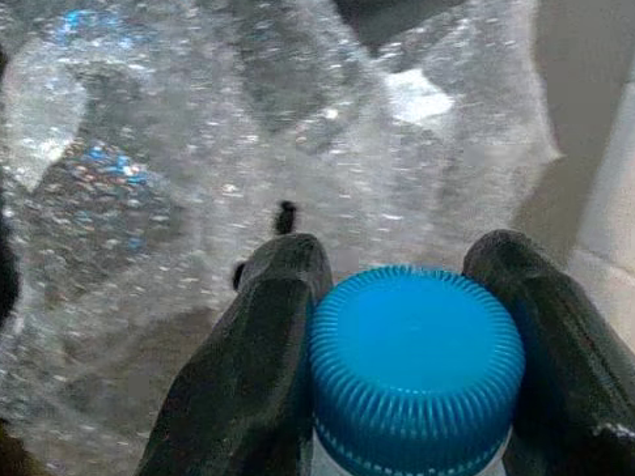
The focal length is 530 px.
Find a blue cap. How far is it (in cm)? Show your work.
Location: (418, 356)
Edge pixels: (313, 379), (520, 379)
Size in pixels = 520 - 313 = 207 px
Real size ~ 2.6 cm
Distance = focal length * real size / size in pixels = 530 * 2.6 / 207 = 6.7 cm
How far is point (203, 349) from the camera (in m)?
0.066
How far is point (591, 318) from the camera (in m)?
0.070
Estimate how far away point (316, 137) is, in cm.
23.7
